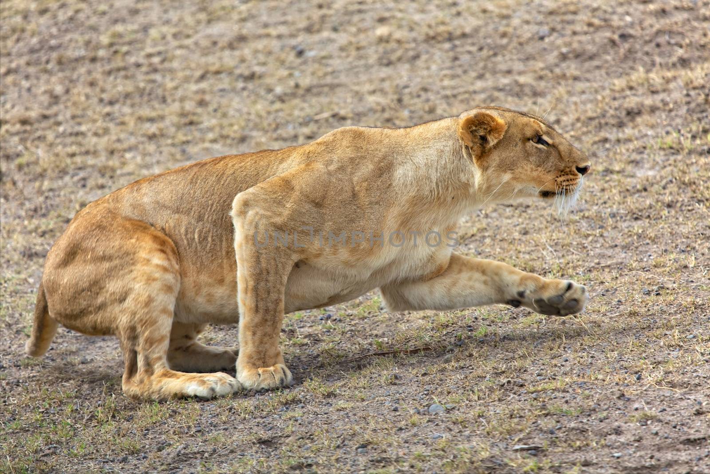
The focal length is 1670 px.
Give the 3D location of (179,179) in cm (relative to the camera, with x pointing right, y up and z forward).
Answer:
(-125, 41, 1198)

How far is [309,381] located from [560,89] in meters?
9.92

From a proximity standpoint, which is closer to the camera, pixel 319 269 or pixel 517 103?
pixel 319 269

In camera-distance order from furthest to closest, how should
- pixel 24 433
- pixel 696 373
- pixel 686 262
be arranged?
pixel 686 262 → pixel 24 433 → pixel 696 373

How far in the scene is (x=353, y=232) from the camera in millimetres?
10477

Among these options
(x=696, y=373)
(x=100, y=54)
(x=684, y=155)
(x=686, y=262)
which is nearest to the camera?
(x=696, y=373)

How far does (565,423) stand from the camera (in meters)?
8.12

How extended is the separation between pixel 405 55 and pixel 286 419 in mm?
13589

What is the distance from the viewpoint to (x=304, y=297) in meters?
11.0

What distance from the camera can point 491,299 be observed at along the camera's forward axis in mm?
11312

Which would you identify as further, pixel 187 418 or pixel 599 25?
pixel 599 25

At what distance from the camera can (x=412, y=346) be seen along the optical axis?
454 inches

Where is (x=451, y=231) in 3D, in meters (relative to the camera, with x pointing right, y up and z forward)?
(0.65, 0.04, 11.34)

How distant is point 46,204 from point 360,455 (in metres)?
11.3

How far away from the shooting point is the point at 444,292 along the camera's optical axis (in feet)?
37.3

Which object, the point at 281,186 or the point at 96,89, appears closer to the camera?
the point at 281,186

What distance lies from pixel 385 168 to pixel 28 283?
245 inches

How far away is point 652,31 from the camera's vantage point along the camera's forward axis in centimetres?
2039

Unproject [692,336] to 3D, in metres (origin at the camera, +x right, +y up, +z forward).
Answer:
(1.98, -0.58, 9.82)

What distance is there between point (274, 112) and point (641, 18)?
186 inches

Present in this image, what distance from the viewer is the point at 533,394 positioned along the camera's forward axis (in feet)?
29.2

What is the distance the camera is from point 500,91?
20312 mm

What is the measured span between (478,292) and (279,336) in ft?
5.00
